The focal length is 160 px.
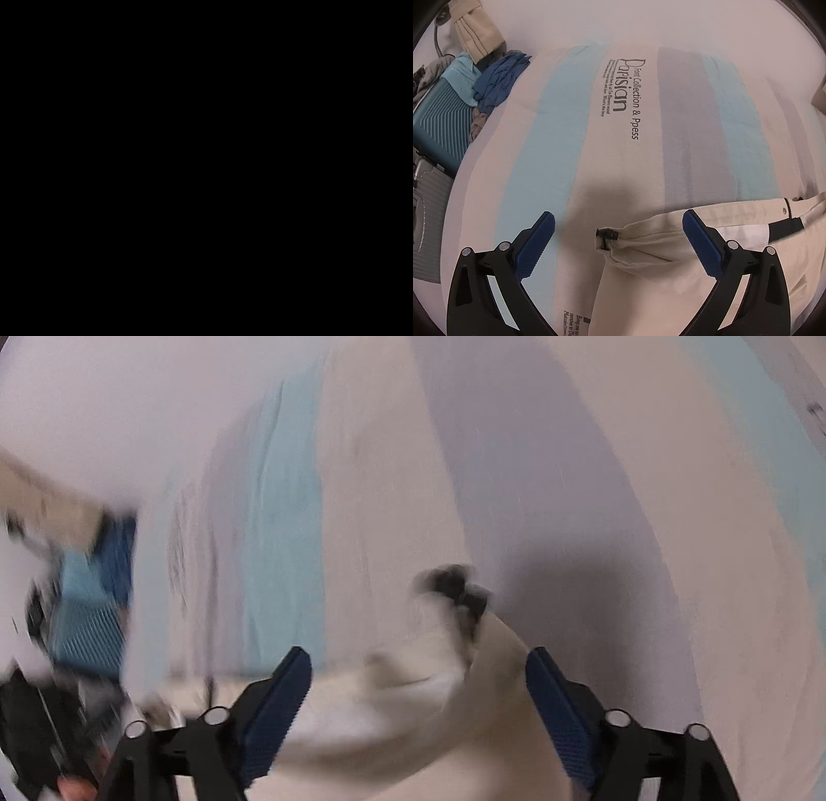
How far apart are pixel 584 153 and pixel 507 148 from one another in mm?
212

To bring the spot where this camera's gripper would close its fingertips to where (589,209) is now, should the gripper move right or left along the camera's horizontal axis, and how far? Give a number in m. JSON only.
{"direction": "left", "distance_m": 0.044}

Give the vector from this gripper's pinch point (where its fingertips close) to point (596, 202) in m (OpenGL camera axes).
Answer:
(-0.034, -0.017, -0.118)

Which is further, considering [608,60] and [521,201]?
[608,60]

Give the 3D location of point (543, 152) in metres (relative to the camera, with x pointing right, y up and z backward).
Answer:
(-0.156, 0.038, -0.306)

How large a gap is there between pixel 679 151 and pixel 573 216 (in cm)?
21.9

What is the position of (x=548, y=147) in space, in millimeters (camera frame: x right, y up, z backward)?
(-147, 47, -309)

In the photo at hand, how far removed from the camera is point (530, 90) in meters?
0.39

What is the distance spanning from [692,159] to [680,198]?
8.1 cm

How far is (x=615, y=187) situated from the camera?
0.26 metres

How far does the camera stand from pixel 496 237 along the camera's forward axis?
214mm

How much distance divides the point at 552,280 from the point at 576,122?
309 mm

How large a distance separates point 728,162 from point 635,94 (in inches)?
9.99

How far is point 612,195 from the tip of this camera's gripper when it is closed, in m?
0.12

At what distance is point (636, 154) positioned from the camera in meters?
0.29

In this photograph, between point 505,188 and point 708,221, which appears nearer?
point 708,221

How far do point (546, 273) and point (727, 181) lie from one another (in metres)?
0.34

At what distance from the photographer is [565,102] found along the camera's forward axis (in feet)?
1.16

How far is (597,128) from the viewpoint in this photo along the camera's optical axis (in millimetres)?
318

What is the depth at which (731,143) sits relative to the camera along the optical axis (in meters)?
0.27

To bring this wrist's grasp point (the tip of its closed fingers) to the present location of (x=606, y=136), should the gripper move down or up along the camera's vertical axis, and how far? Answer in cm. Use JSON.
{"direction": "up", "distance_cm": 10.2}

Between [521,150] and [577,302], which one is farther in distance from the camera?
[521,150]

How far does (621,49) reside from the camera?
42.0cm

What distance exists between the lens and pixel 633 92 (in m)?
0.34

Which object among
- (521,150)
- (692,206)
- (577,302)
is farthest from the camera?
(521,150)

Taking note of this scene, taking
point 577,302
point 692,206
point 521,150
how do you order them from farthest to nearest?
point 521,150, point 692,206, point 577,302

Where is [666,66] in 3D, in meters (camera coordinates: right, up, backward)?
(0.140, 0.302, -0.372)
